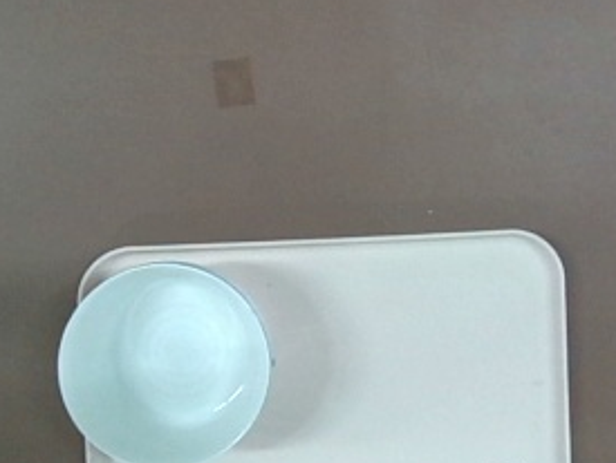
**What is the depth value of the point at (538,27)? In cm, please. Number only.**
54.1

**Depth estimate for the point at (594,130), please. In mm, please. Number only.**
544

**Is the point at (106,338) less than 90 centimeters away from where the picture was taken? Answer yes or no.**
Yes.

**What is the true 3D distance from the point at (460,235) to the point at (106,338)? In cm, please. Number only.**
22.6

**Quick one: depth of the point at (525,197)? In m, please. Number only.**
0.551

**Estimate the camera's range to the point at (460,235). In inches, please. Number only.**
21.8

